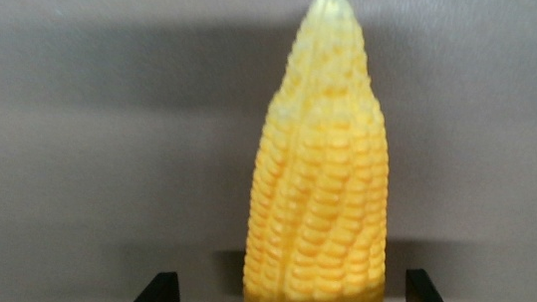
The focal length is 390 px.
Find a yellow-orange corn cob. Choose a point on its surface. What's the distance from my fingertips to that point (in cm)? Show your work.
Where the fingertips would meet: pixel (293, 275), depth ≈ 16.4 cm
Yellow-orange corn cob: pixel (315, 245), depth ≈ 11.0 cm
Ahead = object depth - fingertip depth = 11.0 - 16.4 = -5.4 cm
Right of the fingertips ≈ 1.0 cm
Down from the fingertips ≈ -2.8 cm
Distance = √(ahead² + right² + down²) = √((-5.4)² + 1.0² + (-2.8)²) = 6.2 cm
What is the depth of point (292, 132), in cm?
10.7
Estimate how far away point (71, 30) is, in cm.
13.5
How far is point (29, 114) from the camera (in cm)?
14.3
